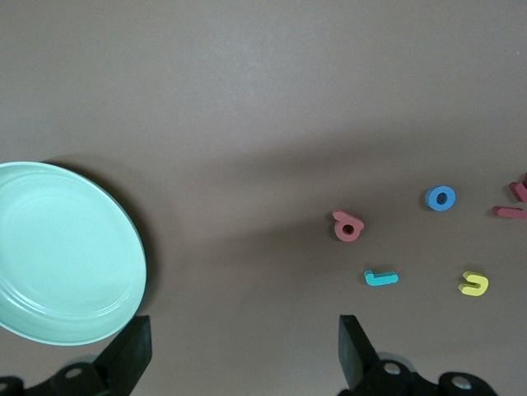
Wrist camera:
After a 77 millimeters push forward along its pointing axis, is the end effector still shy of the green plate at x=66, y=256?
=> Yep
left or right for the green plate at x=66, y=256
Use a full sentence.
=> Compared with the jaws, the green plate at x=66, y=256 is off to the left.
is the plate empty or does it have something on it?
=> the plate is empty.
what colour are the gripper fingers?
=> they're black.
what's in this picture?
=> a plate and several colourful toy letters lie on a plain grey-brown surface, with two black gripper fingers poking in at the bottom.
